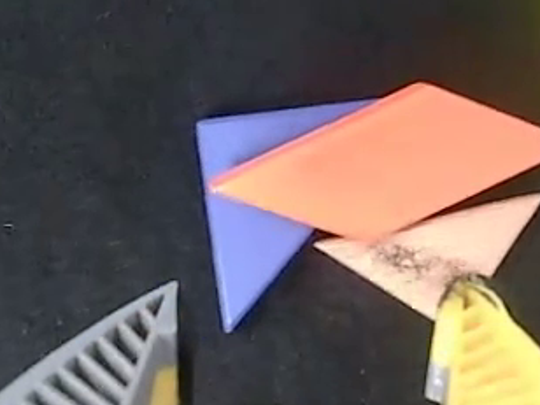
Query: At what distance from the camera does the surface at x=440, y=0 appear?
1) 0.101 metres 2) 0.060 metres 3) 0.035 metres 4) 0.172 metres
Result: 4)
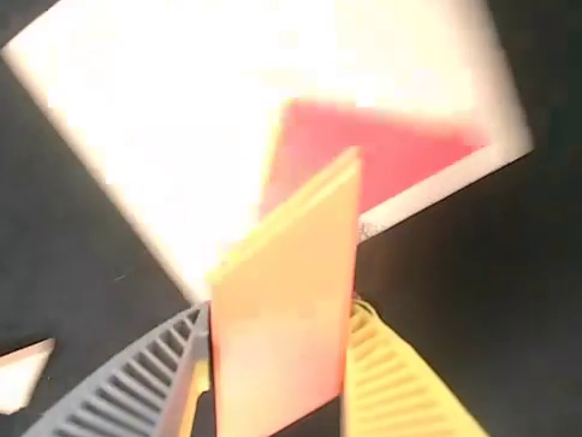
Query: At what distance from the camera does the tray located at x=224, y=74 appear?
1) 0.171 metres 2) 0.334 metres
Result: 1)
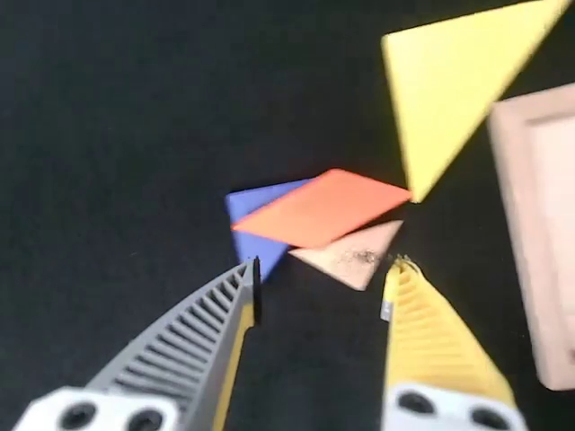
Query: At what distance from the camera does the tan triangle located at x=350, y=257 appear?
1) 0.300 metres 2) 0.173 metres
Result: 2)
